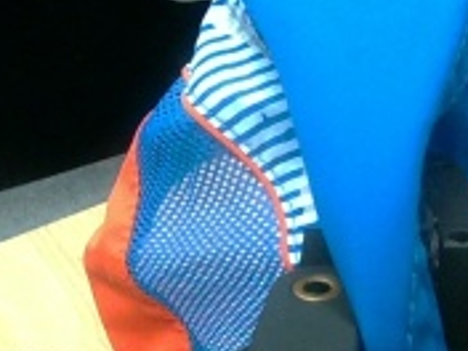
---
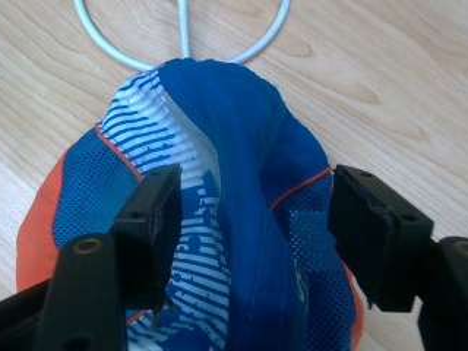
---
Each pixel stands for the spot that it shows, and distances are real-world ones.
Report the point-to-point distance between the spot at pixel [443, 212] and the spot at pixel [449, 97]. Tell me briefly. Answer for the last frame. That's roughly 7.3 centimetres.
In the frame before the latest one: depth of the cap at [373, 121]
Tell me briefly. Approximately 8.2 centimetres.
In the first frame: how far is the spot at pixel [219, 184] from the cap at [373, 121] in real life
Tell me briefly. Close to 5.1 centimetres.
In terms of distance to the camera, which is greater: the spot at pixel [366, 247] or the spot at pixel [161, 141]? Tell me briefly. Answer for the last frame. Probably the spot at pixel [161, 141].
